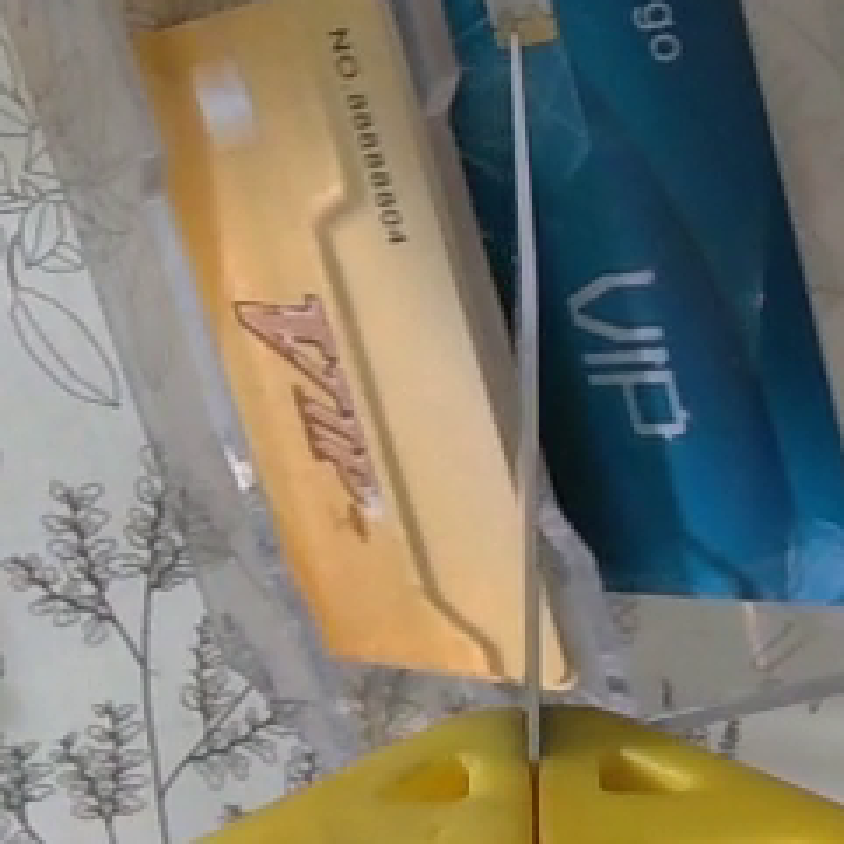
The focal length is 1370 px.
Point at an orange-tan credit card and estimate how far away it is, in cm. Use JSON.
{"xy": [306, 187], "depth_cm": 16.2}
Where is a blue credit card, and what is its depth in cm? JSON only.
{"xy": [695, 457], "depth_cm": 16.2}
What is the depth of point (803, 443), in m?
0.158
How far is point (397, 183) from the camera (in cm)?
15.5
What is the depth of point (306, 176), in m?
0.161
